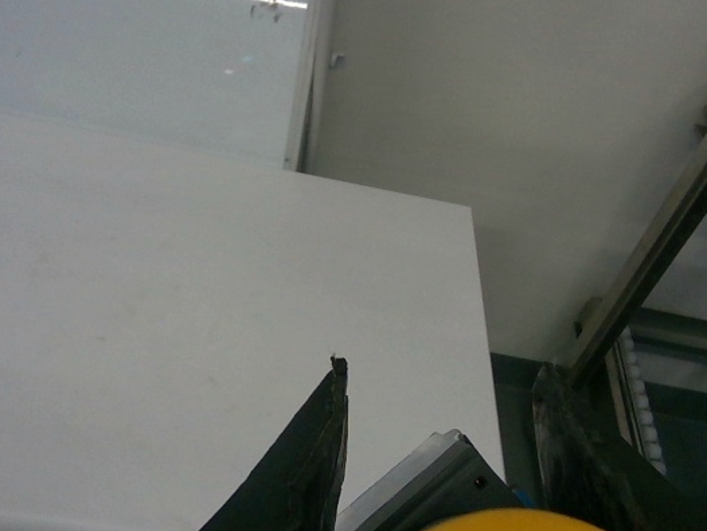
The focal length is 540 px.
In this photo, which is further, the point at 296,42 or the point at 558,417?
the point at 296,42

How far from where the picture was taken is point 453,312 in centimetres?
57.9

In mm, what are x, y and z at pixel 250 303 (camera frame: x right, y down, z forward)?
(-101, 38, 541)

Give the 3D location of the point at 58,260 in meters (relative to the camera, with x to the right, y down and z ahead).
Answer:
(-0.286, -0.005, 0.543)

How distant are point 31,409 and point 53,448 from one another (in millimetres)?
40

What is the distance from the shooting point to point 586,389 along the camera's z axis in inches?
45.85

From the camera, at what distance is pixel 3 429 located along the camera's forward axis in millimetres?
408

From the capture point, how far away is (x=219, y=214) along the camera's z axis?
2.094 ft

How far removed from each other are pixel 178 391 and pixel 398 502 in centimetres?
39.9

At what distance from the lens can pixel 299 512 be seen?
0.067 meters

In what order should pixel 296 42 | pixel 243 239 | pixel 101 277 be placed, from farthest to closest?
pixel 296 42 > pixel 243 239 > pixel 101 277

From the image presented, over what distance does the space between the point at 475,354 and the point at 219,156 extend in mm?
427

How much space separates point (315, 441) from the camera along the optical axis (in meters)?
0.079

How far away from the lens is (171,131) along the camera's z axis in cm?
74.9

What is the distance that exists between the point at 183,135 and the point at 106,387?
1.350ft

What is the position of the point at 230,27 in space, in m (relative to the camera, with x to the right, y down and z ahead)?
(-0.154, -0.301, 0.693)

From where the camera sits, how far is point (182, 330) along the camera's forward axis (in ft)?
1.646

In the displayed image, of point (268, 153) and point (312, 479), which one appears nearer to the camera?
point (312, 479)

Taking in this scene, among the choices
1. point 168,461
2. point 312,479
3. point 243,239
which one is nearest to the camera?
point 312,479

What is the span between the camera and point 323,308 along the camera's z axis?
0.550 meters

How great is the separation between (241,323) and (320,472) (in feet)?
1.497

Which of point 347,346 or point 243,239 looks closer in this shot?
point 347,346

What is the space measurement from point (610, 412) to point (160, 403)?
934 millimetres
